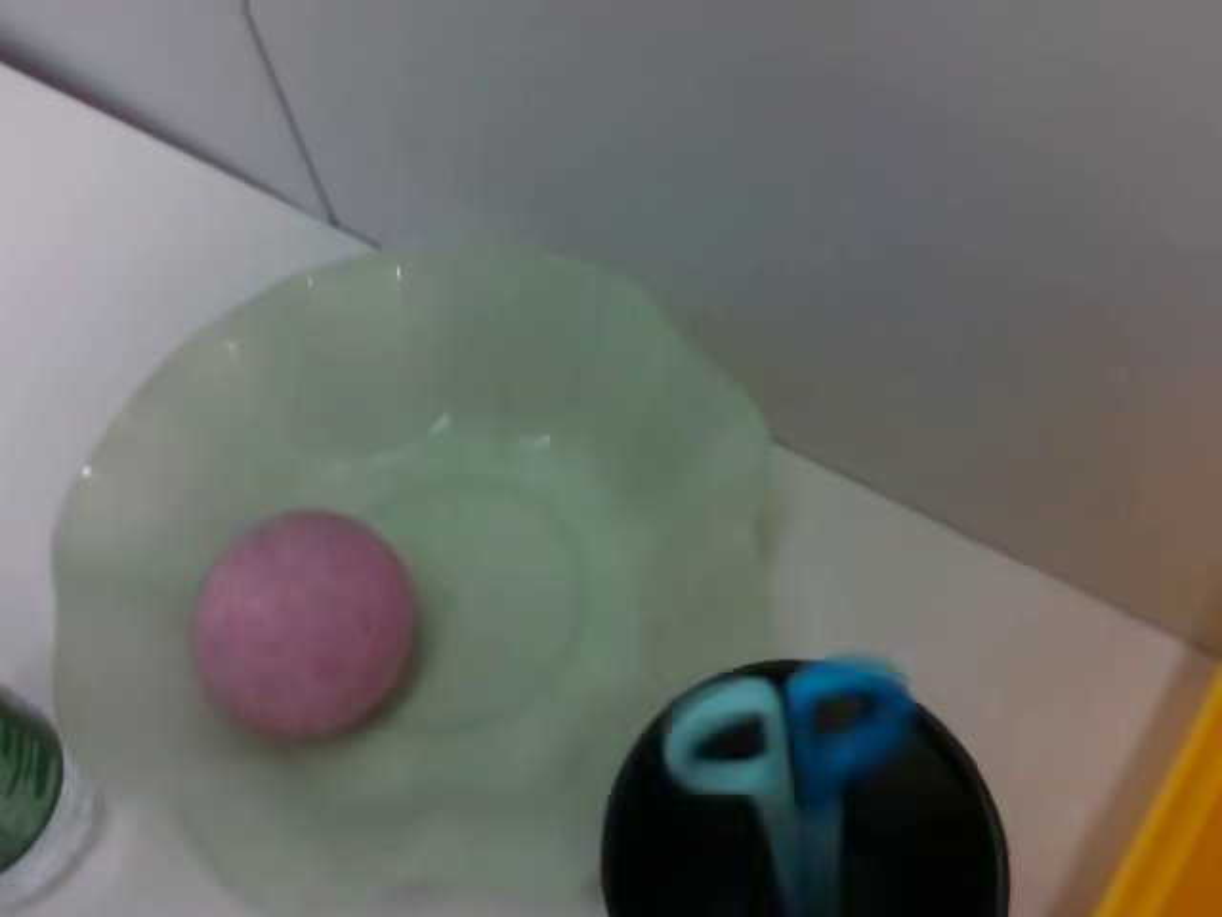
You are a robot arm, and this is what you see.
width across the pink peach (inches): 2.5
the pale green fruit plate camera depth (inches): 14.9
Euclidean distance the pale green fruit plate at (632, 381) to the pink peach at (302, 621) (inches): 5.1
